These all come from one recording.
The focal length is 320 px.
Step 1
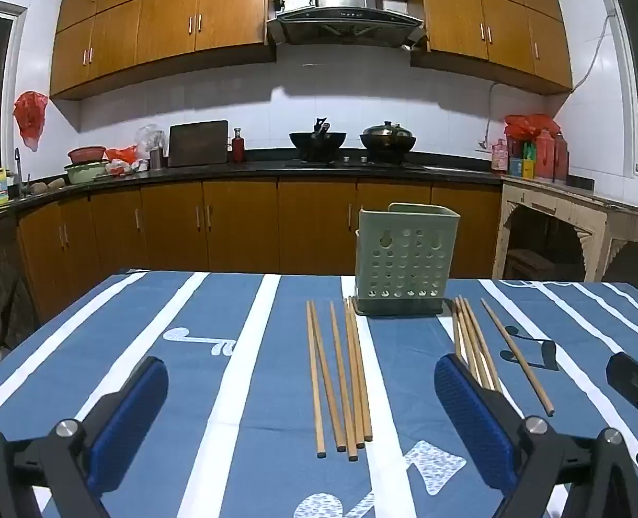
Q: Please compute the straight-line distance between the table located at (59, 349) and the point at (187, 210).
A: 1.3 m
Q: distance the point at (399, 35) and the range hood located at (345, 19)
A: 0.4 m
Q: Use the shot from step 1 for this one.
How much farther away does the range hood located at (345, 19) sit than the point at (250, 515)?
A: 1.2 m
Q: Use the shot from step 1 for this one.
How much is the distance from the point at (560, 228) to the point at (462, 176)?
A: 0.7 m
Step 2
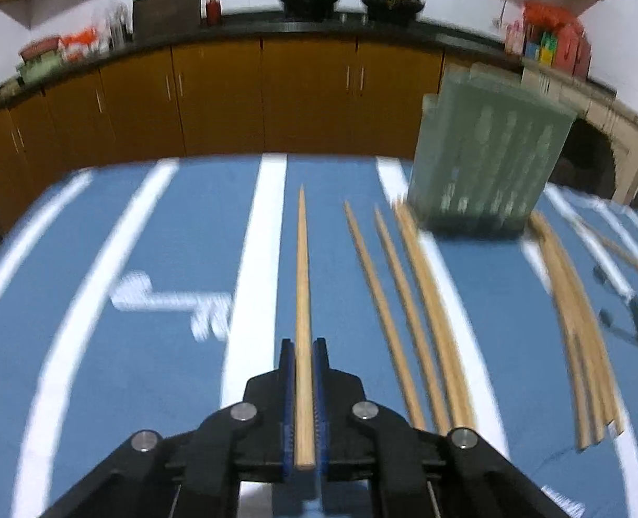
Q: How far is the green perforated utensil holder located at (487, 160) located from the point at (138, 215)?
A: 0.3 m
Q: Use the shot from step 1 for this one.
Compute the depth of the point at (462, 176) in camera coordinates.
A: 1.5 m
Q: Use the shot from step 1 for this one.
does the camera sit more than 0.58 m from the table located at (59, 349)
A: no
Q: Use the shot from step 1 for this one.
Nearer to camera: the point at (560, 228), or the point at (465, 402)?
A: the point at (465, 402)
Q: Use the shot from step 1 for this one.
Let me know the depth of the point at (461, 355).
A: 0.3 m
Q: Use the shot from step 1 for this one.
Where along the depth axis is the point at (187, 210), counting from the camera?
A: 1.5 m
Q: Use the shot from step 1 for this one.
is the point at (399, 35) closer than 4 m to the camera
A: yes
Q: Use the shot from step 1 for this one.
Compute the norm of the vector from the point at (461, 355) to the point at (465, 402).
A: 0.3 m
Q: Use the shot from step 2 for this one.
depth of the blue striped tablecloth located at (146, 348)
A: 0.2 m
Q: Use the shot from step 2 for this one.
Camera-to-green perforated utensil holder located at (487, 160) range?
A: 0.2 m
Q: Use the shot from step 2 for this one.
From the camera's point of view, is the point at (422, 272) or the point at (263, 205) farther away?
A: the point at (263, 205)
